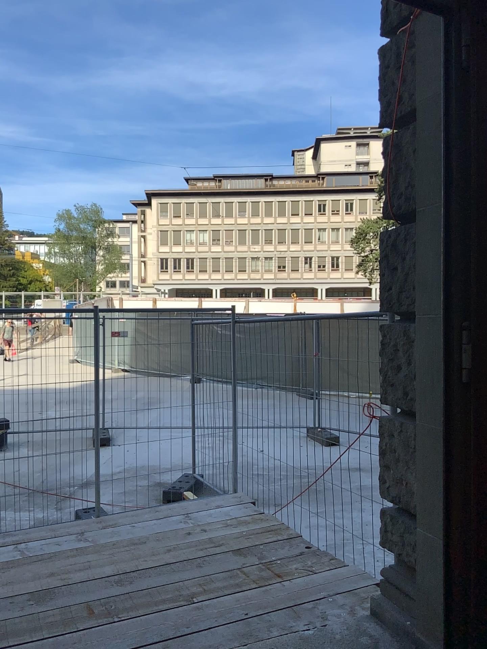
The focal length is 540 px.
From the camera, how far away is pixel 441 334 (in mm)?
2090

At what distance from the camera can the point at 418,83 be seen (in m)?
2.53

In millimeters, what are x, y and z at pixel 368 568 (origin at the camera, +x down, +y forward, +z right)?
(2016, 4344, 1008)

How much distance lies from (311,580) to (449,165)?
255 centimetres

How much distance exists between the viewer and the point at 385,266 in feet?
9.45

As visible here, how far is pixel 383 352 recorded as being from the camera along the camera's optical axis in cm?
292

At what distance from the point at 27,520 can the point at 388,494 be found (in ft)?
9.92

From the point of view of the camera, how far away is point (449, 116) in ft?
6.98

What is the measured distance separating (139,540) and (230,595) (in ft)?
3.40

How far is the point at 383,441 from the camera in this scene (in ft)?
9.71

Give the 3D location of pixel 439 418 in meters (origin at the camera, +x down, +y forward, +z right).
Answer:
(0.40, 2.12, 0.77)

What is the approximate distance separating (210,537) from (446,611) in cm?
218

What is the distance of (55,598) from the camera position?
3.14 metres

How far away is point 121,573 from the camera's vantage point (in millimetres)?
3455

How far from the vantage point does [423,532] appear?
2410mm

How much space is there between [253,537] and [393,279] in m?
2.30

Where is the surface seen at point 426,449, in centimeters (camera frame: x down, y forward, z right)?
(56, 229, 78)
